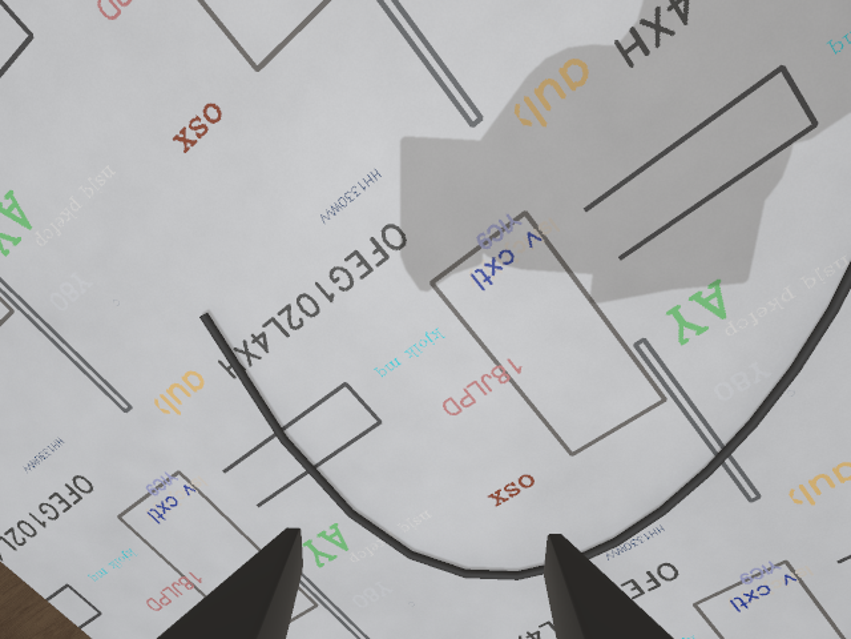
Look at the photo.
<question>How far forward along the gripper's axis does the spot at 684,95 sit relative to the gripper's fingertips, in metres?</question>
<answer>0.107 metres.</answer>
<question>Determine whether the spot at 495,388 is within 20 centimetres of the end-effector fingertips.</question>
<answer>Yes.</answer>
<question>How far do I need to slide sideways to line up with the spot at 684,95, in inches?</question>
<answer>Right 3.6 inches.</answer>
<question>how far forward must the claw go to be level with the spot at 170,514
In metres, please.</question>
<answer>0.129 metres.</answer>
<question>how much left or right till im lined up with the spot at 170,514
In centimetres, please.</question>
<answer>Left 12.9 centimetres.</answer>
